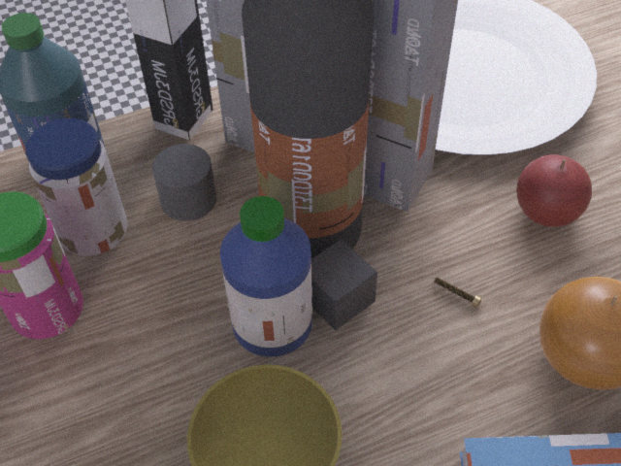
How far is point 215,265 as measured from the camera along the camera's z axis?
70.4 centimetres

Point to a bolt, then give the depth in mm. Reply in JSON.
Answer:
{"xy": [459, 291], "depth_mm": 676}

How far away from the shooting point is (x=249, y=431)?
0.607m

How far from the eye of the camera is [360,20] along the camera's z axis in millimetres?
526

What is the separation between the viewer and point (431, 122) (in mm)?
688

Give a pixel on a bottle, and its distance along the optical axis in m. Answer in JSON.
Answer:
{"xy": [268, 279], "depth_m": 0.570}

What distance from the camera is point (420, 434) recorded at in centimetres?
60.8

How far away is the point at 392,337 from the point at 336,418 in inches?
3.95

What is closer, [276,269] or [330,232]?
[276,269]

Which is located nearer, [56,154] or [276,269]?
[276,269]

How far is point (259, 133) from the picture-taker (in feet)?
1.980

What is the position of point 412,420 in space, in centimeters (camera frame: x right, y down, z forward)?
(7.7, 14.1, 61.4)

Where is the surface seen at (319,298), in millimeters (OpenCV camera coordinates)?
(7, 52, 651)

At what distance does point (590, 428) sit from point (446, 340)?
124mm

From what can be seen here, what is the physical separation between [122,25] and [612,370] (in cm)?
166.4

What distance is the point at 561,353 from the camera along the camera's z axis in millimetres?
593

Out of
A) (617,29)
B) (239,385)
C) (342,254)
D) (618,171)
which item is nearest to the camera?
(239,385)

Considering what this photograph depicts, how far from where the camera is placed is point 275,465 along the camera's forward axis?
59.0cm

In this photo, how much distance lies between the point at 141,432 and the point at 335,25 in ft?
1.073
